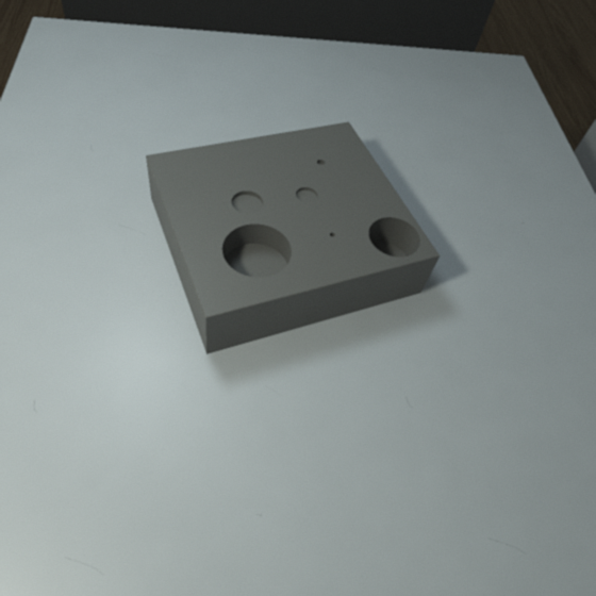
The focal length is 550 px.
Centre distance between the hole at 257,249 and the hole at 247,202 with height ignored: 51 millimeters
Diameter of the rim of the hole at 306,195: 19 millimeters
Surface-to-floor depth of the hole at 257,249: 24 millimeters
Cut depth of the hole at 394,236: 32 millimeters
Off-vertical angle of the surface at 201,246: 90°
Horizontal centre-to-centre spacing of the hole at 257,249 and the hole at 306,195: 75 millimeters
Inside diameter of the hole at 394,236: 43 millimeters
